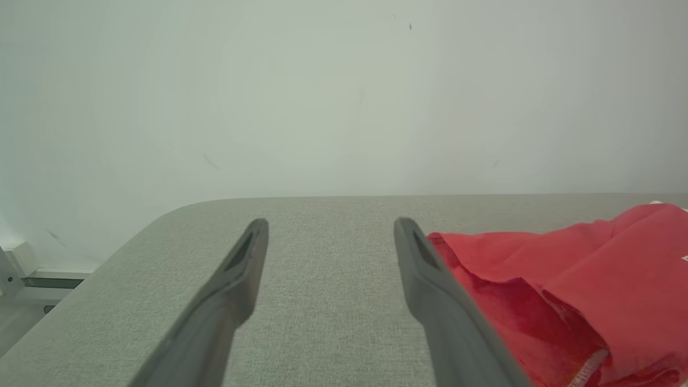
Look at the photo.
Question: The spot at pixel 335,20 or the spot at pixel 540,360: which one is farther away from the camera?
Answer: The spot at pixel 335,20

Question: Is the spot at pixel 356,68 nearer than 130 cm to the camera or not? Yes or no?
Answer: Yes

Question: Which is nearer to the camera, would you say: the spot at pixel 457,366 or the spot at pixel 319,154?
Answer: The spot at pixel 457,366

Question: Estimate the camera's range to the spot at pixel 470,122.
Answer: 61.4 cm

